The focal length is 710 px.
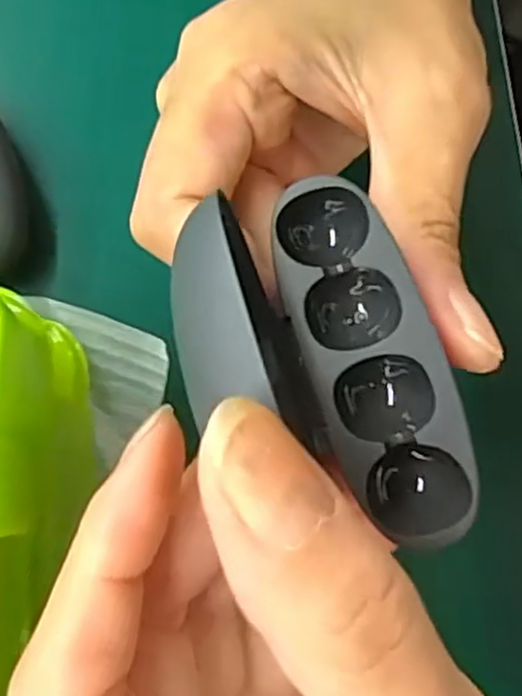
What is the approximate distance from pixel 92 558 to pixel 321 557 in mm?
39

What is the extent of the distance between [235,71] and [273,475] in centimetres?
8.3

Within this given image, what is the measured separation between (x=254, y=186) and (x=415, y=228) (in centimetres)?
3.6

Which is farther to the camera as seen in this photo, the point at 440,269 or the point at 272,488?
the point at 440,269

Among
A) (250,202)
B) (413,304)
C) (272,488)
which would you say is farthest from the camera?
(250,202)

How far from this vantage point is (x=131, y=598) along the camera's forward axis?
0.396 ft

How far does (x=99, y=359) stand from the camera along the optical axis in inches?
7.33

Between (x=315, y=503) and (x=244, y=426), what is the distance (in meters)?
0.01

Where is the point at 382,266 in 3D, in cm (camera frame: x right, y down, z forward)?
(2.2, -1.6, 13.2)

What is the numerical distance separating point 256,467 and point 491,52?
8.40 inches

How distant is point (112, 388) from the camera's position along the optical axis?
0.19 metres

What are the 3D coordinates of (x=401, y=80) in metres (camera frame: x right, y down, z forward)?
(0.030, -0.058, 0.150)

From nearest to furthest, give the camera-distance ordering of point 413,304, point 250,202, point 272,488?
point 272,488, point 413,304, point 250,202

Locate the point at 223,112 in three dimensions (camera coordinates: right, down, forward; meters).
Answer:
(-0.008, -0.049, 0.140)

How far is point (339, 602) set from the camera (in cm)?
10.0

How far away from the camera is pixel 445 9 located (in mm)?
158

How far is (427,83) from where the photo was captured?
0.490ft

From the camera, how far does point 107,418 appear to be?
0.19 metres

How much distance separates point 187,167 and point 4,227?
0.08m

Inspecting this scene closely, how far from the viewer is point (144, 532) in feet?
0.40

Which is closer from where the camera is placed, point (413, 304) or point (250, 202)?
point (413, 304)

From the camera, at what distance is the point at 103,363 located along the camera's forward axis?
186 millimetres

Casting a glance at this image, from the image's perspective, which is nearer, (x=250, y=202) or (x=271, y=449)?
(x=271, y=449)
